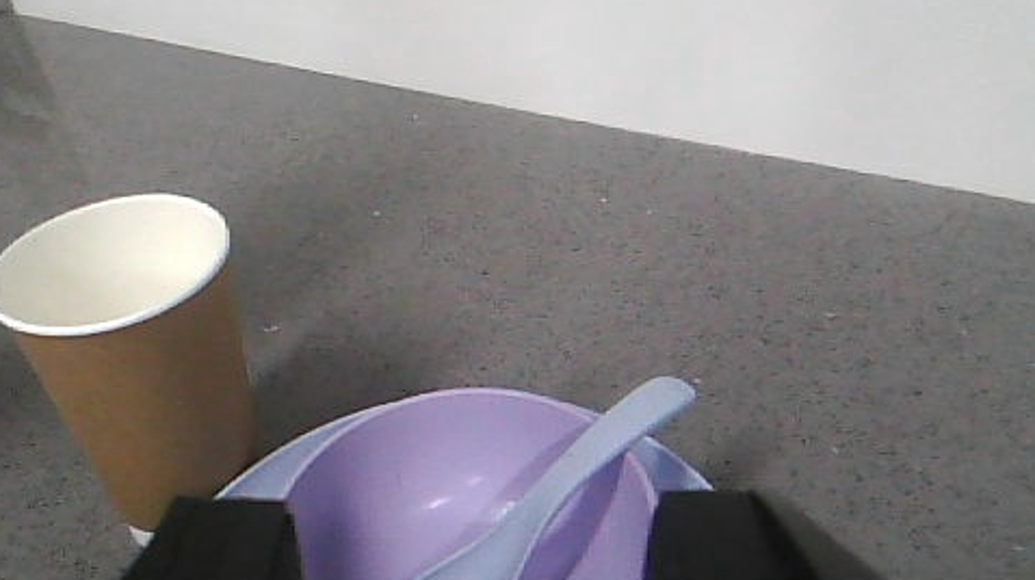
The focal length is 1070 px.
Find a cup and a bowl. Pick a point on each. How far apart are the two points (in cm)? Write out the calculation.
Cup: at (113, 295), depth ≈ 44.0 cm
Bowl: at (421, 475), depth ≈ 42.5 cm
Offset in the image plane ≈ 14.5 cm
Depth offset = 44.0 - 42.5 = 1.5 cm
Straight-line distance = √(offset in the image plane² + depth offset²) = √(14.5² + 1.5²) = 14.6 cm
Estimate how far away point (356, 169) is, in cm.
70.6
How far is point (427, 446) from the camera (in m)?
0.423
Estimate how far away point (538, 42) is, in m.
0.721
